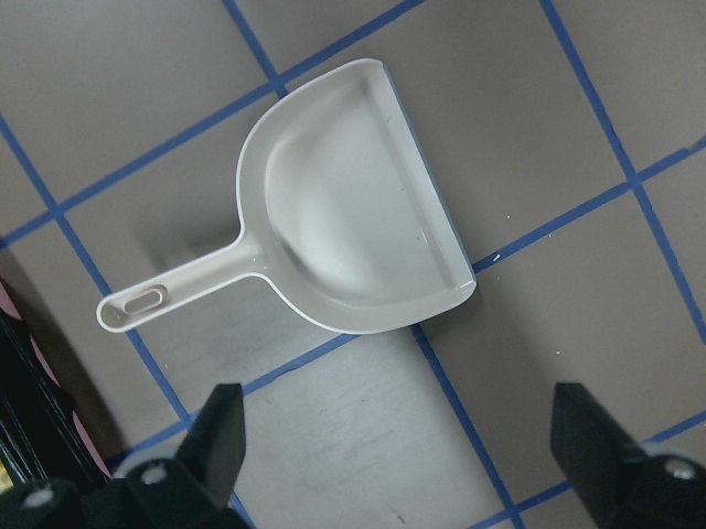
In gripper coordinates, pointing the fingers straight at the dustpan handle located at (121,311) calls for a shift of 20.3 centimetres left and 4.8 centimetres down.
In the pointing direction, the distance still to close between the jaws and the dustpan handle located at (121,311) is 23.1 centimetres.
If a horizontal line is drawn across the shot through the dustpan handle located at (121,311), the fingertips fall below it.
